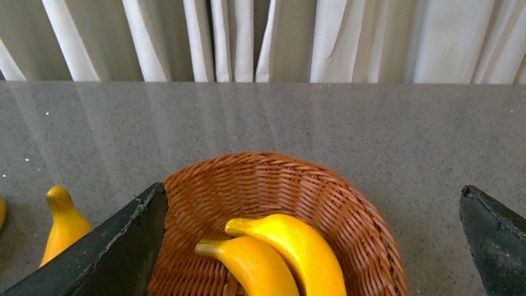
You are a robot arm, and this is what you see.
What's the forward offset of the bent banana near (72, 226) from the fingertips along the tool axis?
13.6 centimetres
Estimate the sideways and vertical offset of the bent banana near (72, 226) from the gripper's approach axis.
19.0 centimetres to the left, 16.3 centimetres down
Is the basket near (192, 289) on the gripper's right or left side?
left
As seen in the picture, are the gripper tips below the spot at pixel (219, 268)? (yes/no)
no
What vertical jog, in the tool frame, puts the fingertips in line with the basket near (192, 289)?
21.9 centimetres down
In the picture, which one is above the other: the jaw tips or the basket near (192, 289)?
the jaw tips
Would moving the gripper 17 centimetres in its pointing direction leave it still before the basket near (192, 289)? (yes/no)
no
